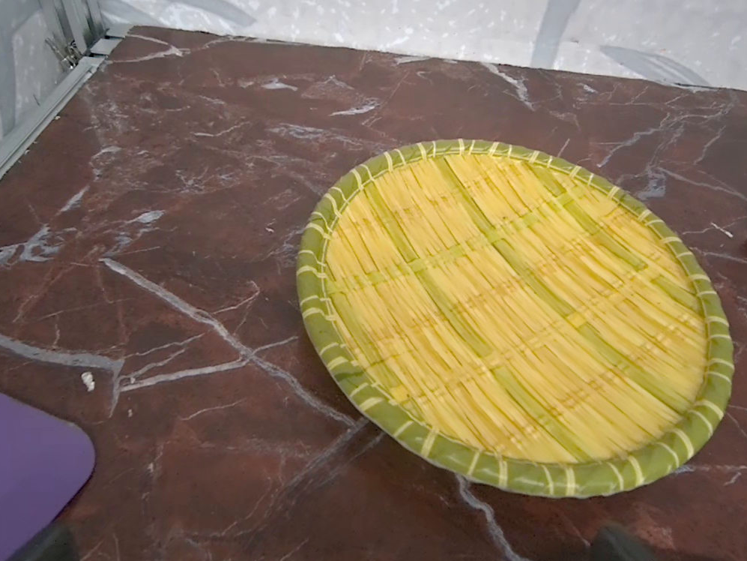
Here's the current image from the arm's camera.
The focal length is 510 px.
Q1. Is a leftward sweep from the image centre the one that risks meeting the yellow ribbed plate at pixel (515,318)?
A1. no

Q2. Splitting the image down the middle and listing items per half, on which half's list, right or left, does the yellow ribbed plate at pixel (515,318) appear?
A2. right

